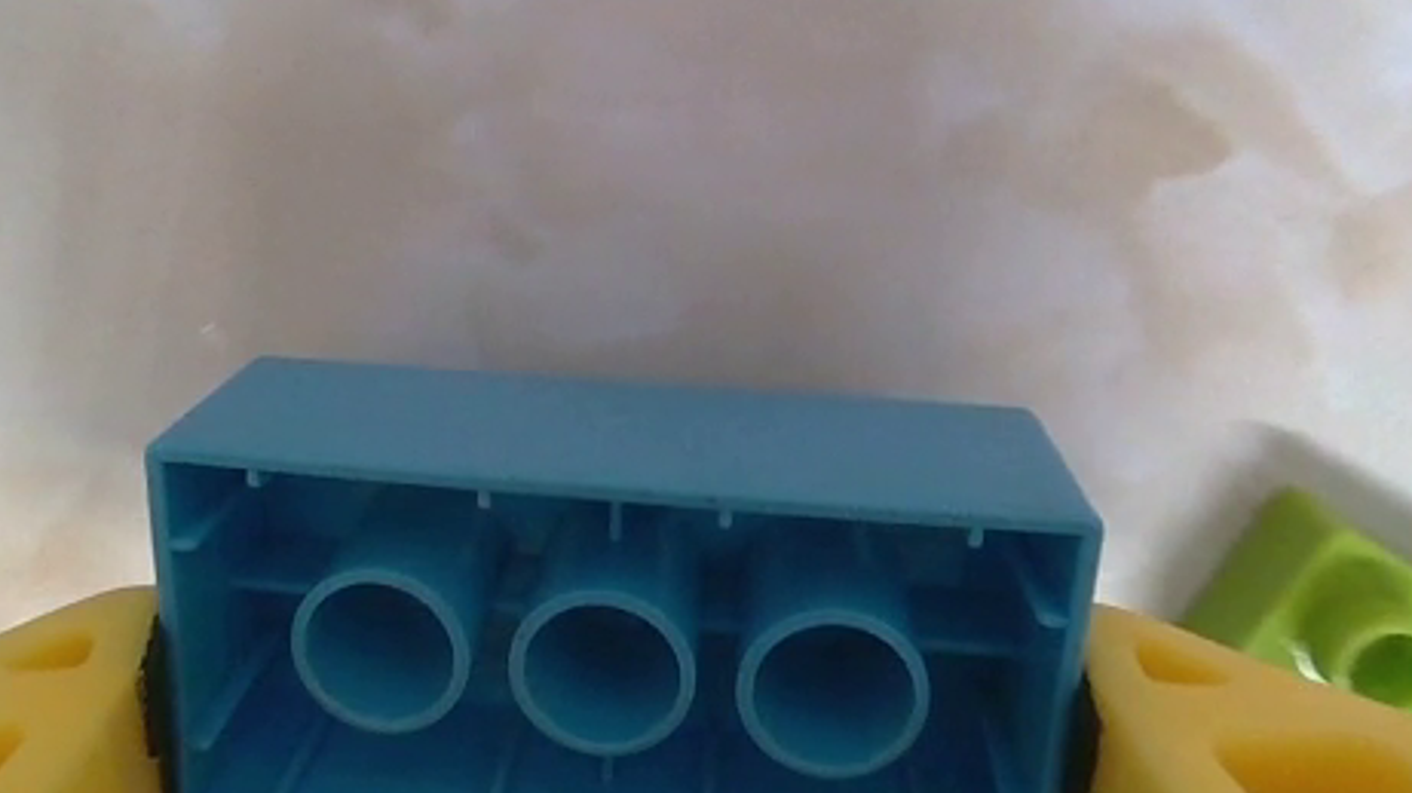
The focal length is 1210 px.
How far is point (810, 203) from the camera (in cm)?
10.8
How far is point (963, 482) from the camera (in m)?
0.083
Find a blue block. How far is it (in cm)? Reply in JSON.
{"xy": [742, 644], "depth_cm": 8.4}
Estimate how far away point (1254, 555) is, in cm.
11.0
